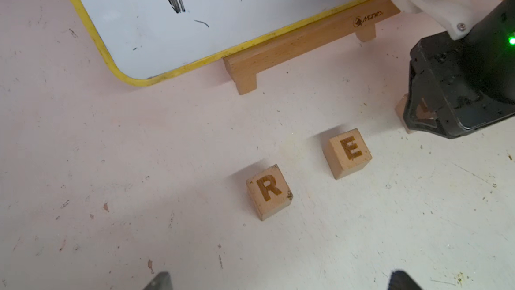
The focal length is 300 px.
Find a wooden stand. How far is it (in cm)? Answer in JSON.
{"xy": [356, 20], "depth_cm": 29.0}
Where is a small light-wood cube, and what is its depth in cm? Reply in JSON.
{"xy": [268, 189], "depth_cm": 24.0}
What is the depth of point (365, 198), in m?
0.27
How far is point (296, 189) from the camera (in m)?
0.27
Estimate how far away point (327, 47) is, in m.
0.34
